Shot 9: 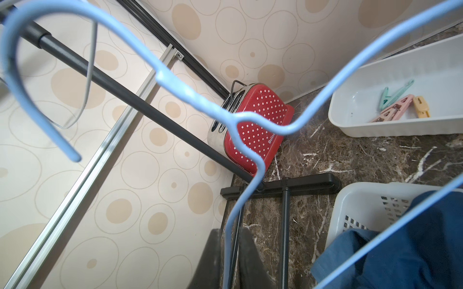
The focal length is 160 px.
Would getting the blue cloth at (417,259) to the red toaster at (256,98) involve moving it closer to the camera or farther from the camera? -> Farther
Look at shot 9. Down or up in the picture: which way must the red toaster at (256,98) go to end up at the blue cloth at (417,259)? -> Down
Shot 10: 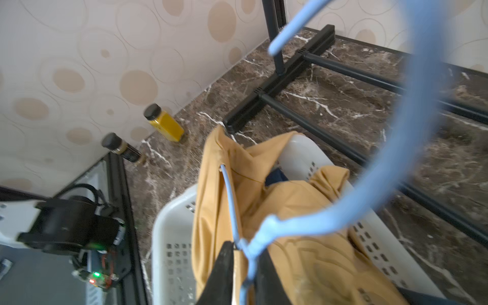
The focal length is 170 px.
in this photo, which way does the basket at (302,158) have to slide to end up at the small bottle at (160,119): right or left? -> Left
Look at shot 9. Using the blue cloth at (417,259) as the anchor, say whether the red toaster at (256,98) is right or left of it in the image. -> Left
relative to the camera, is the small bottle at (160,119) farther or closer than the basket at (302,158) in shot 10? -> Farther
